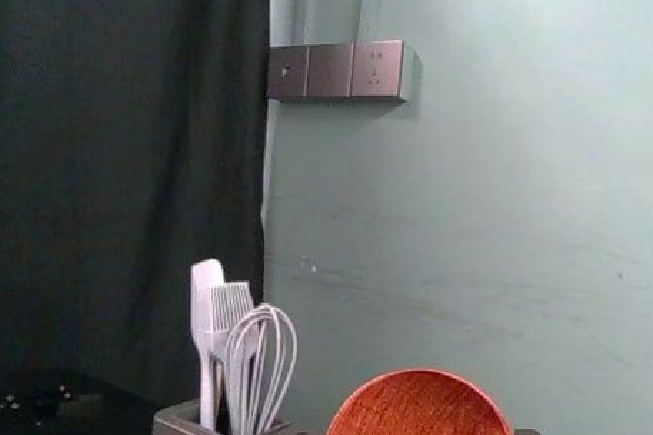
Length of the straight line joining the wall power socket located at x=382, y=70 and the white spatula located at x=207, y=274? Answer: approx. 56.9cm
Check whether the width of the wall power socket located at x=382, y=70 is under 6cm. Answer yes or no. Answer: no
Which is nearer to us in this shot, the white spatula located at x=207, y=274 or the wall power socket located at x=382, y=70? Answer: the white spatula
